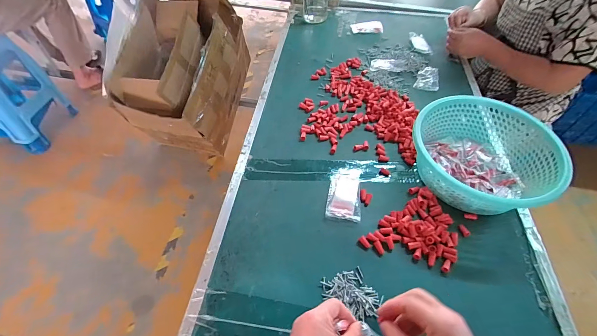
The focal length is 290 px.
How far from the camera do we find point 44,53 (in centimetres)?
174.0

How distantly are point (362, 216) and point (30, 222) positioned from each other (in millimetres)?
1642

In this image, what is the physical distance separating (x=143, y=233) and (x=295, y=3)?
1.19 meters

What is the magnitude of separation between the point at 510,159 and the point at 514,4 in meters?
0.54

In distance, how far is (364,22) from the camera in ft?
3.46

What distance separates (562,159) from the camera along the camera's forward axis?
547 millimetres

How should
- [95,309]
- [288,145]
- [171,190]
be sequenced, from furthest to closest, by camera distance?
[171,190] → [95,309] → [288,145]

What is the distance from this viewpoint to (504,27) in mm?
908

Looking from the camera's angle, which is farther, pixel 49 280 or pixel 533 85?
pixel 49 280

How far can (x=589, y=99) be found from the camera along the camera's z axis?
1529 mm

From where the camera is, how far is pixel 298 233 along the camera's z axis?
21.51 inches

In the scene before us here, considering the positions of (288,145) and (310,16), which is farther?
(310,16)

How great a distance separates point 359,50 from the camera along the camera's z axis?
95.9cm

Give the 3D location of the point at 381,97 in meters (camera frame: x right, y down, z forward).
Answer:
(0.223, -0.189, 0.790)

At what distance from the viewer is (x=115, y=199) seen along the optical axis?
4.870ft

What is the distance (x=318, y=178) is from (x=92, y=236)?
125.9 cm

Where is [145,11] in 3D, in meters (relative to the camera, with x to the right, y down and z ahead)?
(-0.692, -0.709, 1.333)

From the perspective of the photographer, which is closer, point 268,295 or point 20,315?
point 268,295

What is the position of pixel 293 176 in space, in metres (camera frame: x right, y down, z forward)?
(-0.011, 0.018, 0.646)

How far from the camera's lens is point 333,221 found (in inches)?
22.29

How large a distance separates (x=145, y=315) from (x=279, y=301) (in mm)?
946

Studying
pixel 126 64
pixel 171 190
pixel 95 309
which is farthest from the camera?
pixel 171 190

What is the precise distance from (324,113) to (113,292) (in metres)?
1.13
